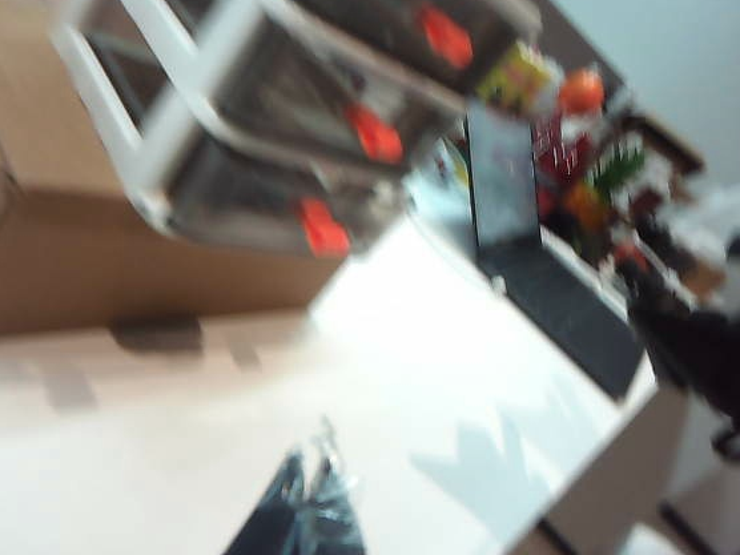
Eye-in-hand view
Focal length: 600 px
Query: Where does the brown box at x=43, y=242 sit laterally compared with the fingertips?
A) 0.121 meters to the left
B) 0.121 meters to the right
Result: A) 0.121 meters to the left
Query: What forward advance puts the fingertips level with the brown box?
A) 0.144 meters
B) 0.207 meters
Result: A) 0.144 meters
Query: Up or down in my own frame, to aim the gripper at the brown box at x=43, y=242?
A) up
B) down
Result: B) down
